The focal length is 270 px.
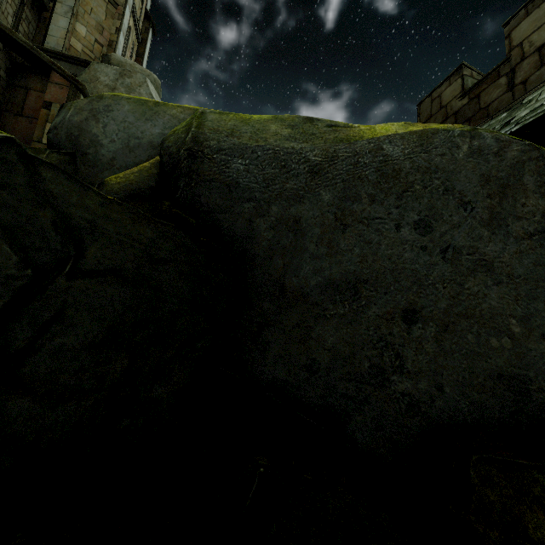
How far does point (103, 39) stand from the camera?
1312cm

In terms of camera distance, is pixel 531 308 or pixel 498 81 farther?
pixel 498 81

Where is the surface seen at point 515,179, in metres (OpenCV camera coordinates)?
(2.70, -1.04, 3.03)

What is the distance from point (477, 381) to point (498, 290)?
0.98 metres

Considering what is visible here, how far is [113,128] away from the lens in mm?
4652

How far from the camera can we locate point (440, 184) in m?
3.07

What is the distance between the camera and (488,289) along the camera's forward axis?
290cm

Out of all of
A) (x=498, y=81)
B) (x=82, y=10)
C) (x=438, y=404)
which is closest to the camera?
(x=438, y=404)

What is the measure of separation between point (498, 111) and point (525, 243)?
12.9ft

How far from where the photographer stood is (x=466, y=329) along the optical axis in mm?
2857

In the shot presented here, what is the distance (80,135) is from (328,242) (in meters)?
4.54

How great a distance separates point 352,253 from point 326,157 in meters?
1.19

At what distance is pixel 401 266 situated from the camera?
3.04 meters

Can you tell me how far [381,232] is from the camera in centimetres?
312

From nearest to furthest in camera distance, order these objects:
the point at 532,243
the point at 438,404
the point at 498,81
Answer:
the point at 438,404 < the point at 532,243 < the point at 498,81

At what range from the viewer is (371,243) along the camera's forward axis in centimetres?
312

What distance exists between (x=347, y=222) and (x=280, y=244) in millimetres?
824

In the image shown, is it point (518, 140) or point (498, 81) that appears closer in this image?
point (518, 140)

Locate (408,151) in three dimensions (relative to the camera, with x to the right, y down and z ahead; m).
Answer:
(1.58, -1.42, 3.18)

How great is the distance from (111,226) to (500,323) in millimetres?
3687

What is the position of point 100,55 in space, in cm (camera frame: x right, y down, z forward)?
(-821, -1031, 1297)

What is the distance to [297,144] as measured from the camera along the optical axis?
3.31 m

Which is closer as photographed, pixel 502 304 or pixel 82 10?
pixel 502 304
